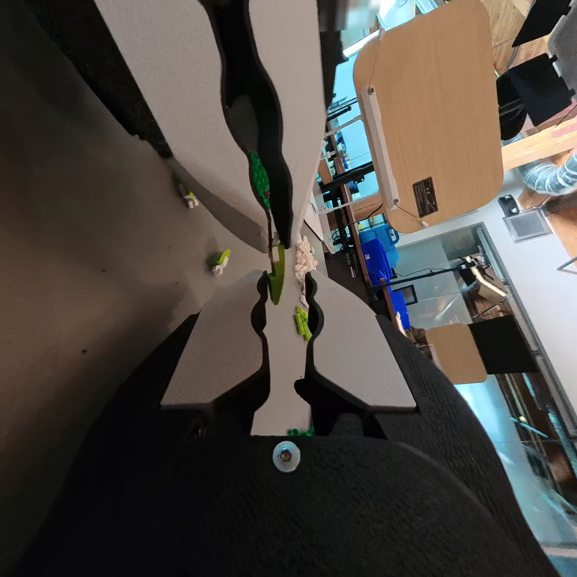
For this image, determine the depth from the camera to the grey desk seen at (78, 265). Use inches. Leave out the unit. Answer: 3.4
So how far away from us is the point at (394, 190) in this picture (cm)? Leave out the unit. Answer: 45.9
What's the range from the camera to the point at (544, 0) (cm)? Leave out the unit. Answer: 51.6
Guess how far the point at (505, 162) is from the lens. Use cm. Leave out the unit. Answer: 237.5
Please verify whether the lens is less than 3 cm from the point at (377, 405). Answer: nope
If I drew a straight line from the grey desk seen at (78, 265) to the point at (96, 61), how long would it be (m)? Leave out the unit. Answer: 0.062
